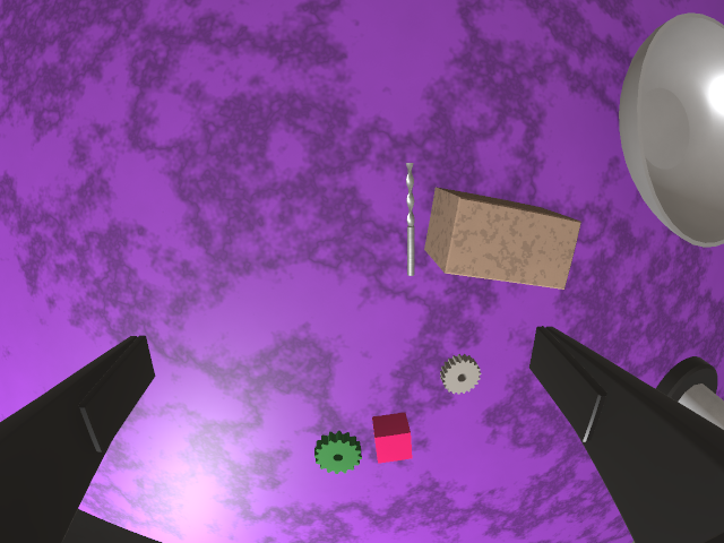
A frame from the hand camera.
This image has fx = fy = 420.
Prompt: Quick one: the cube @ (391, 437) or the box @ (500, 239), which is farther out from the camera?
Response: The cube, I'd say.

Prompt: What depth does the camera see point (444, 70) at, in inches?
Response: About 9.4 in.

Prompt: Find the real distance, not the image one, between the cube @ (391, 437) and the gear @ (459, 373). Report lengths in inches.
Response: 2.6 in

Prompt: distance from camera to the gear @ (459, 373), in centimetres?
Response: 28.8 cm from the camera.

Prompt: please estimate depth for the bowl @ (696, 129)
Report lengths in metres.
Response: Maybe 0.251 m.

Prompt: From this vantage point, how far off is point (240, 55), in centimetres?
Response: 22.7 cm.

